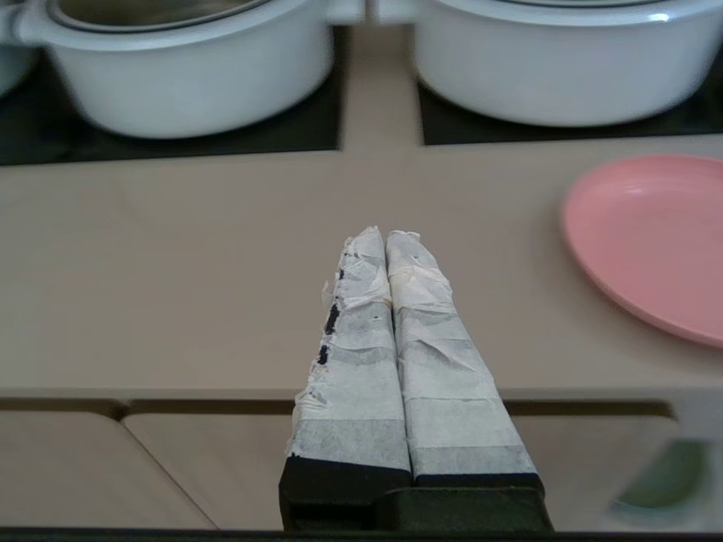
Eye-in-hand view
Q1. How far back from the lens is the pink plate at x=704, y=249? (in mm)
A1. Around 375 mm.

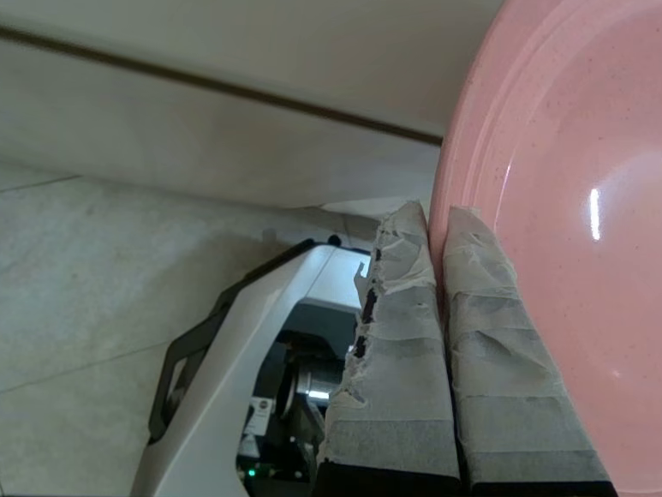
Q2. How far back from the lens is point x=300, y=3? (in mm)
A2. Around 200 mm.

